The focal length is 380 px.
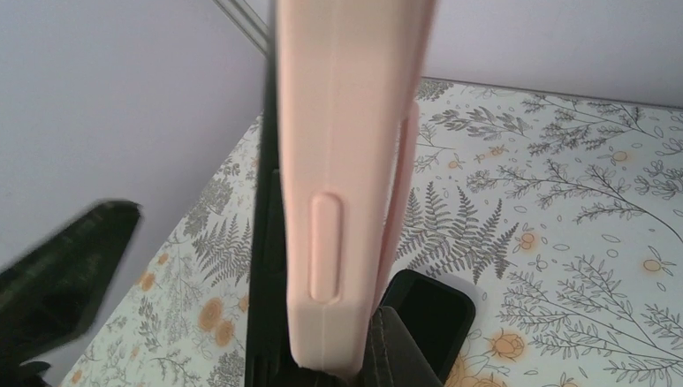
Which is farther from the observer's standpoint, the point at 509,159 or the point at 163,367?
the point at 163,367

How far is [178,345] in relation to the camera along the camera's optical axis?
46.5 centimetres

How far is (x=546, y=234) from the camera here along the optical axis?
290 mm

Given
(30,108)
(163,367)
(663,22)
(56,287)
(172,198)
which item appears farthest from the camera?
(172,198)

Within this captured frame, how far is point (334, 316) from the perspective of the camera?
6.2cm

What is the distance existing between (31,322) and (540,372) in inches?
10.83

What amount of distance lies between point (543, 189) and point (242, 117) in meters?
0.530

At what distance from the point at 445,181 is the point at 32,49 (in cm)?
53.5

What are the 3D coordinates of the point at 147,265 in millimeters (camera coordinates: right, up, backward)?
(-305, -114, -599)

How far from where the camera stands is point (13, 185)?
0.514 metres

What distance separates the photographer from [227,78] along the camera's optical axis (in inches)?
25.60

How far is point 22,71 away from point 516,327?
62.5 cm

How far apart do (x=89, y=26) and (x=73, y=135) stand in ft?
0.492

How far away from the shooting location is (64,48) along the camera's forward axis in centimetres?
50.3

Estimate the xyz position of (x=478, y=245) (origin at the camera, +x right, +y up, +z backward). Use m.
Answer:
(0.115, -0.044, -0.317)

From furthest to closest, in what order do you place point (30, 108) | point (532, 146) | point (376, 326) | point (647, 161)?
point (30, 108) → point (532, 146) → point (647, 161) → point (376, 326)

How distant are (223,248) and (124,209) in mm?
423

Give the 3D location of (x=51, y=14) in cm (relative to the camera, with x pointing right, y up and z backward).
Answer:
(-36.8, 22.7, -48.5)

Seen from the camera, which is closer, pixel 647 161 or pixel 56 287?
pixel 56 287

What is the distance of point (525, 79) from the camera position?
14.47 inches

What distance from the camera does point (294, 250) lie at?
5.6 cm

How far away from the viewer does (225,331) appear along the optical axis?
0.431m

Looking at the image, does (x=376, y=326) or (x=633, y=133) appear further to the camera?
(x=633, y=133)
